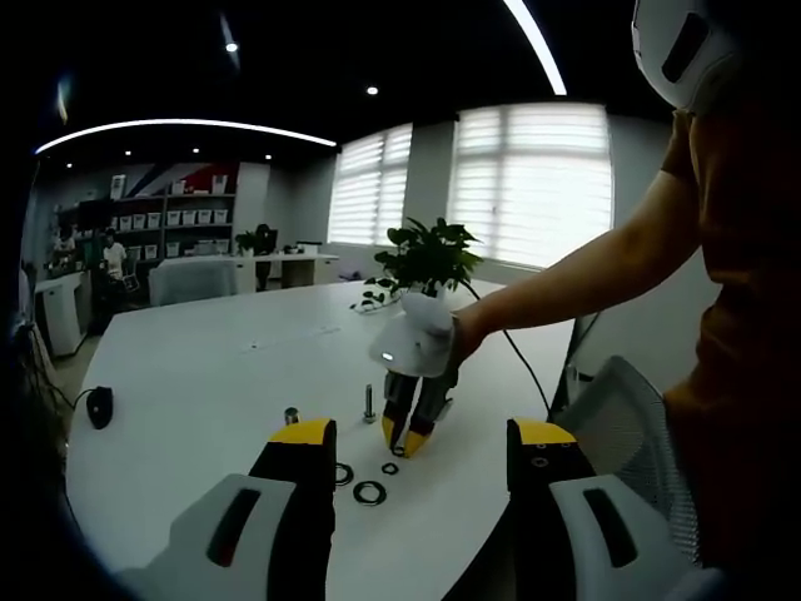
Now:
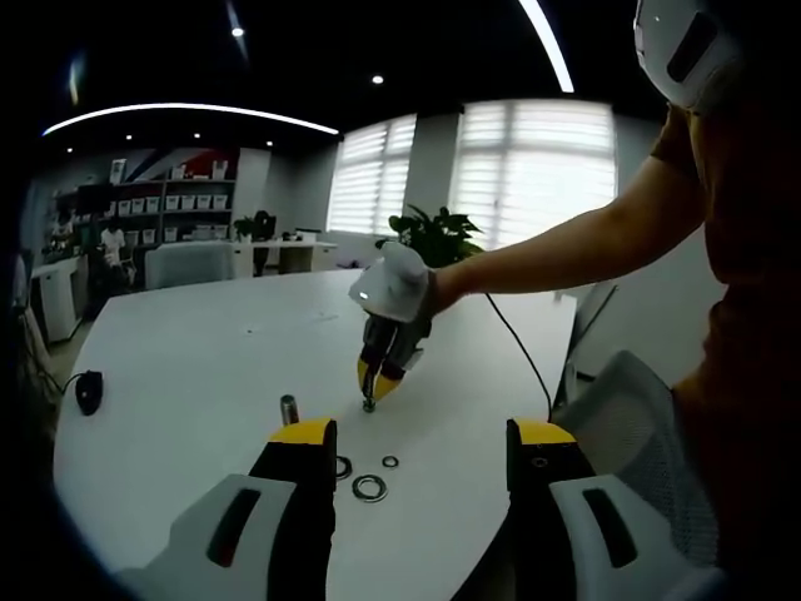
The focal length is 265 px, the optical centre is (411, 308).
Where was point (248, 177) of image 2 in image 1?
[248, 190]
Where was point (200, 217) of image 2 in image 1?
[202, 231]
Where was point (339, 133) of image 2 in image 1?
[337, 145]
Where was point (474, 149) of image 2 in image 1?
[471, 156]
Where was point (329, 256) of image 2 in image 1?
[331, 267]
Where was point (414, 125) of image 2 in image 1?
[411, 135]
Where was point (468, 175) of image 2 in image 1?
[465, 183]
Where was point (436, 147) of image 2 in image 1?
[433, 155]
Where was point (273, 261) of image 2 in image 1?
[275, 274]
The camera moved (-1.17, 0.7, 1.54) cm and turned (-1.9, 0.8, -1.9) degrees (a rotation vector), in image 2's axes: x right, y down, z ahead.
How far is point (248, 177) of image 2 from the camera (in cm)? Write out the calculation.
In image 1: (248, 190)
Lens distortion: too large to triangulate
Depth ~ 375.2 cm
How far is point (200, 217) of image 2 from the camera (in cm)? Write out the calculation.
In image 1: (202, 231)
Lens distortion: too large to triangulate
Depth ~ 315.7 cm
